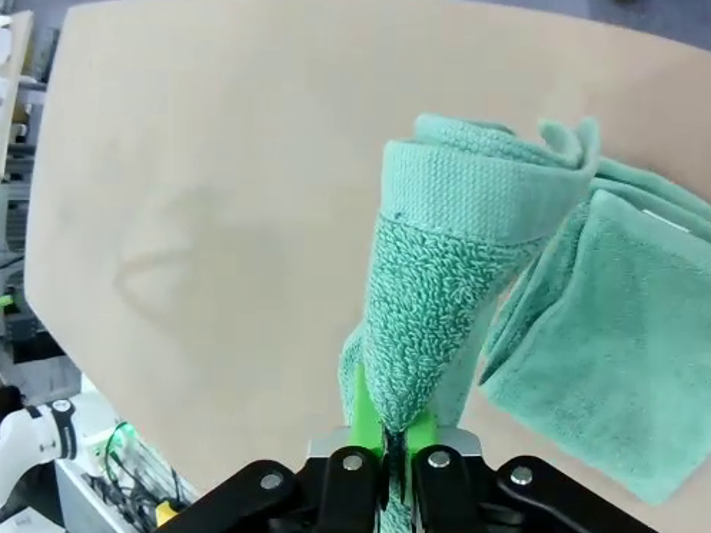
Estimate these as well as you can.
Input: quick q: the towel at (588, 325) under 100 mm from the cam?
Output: no
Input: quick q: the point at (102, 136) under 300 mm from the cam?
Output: no
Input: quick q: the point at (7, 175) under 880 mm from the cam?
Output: no
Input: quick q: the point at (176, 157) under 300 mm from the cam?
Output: no
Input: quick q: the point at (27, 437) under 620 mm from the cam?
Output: no
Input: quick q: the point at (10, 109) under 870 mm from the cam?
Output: no
